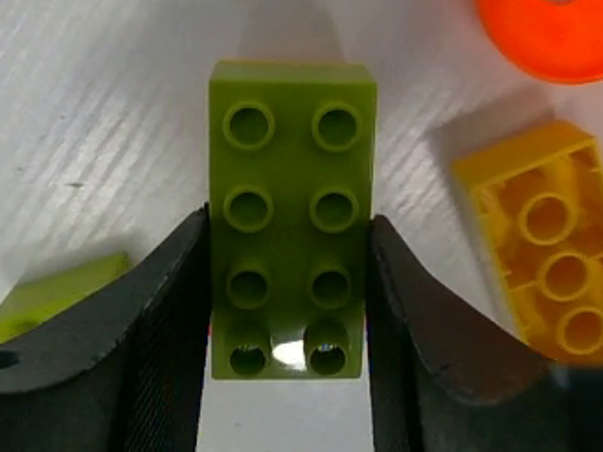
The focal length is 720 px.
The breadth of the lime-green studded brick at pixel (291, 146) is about 3.0 cm.
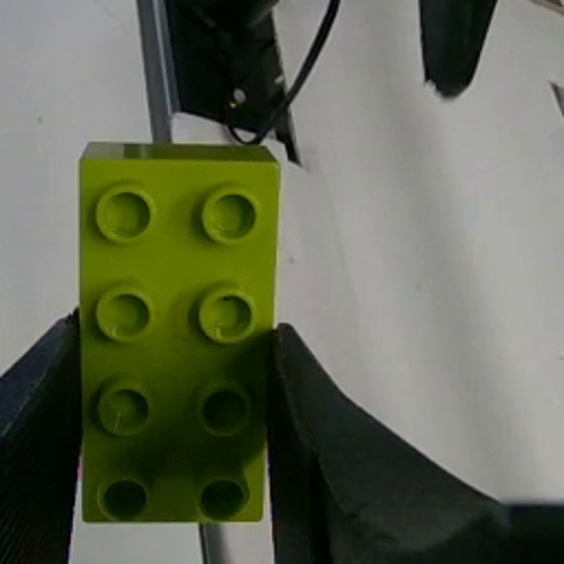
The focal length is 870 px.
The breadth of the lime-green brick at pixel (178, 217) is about 3.0 cm.
